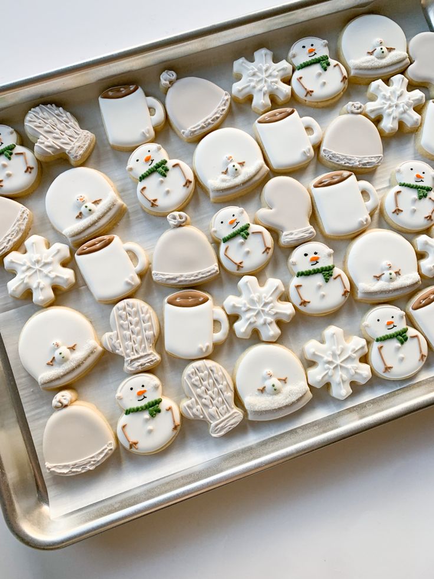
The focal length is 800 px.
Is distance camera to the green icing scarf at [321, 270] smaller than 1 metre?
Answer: Yes.
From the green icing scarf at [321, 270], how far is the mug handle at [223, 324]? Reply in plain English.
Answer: Roughly 0.094 metres in a straight line.
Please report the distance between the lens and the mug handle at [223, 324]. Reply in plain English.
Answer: Maybe 0.665 metres.
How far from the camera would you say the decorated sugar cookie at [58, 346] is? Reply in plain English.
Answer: The depth is 0.650 metres.
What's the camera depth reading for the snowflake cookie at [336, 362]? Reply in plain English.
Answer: Its depth is about 0.658 metres.
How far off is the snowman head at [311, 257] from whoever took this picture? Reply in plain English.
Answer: It's about 0.672 metres away.
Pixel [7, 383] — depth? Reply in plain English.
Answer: Somewhere near 0.660 metres.
